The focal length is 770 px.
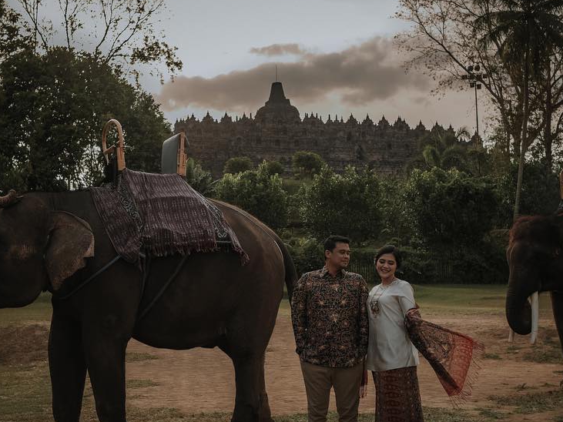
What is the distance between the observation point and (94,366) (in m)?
6.30

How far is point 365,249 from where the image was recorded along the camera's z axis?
129 feet

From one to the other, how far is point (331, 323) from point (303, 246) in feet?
99.6

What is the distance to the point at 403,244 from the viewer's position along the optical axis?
42741 mm

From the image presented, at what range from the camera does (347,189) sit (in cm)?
4831

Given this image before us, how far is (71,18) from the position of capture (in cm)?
3358

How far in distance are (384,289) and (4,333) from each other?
10.9 m

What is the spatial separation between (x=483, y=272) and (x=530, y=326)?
2680 centimetres

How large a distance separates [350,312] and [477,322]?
491 inches

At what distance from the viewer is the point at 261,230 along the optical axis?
7589mm

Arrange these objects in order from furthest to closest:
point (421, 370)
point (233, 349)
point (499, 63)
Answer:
point (499, 63)
point (421, 370)
point (233, 349)

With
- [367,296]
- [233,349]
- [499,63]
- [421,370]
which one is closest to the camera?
[367,296]

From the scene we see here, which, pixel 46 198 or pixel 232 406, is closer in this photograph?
pixel 46 198

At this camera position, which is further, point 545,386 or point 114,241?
point 545,386

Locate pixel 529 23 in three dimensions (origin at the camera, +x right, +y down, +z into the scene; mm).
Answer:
(10019, -7575, 31578)

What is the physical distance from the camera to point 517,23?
31.7 m

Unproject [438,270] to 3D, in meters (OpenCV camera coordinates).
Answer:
(7.17, 2.73, 35.26)

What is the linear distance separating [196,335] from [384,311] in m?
1.93

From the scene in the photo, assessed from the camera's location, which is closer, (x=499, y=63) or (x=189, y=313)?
(x=189, y=313)

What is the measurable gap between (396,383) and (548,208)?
29975 millimetres

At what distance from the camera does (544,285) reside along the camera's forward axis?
976 centimetres

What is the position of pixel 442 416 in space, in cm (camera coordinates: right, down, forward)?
(174, 223, 834)

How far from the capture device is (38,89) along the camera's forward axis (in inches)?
1145
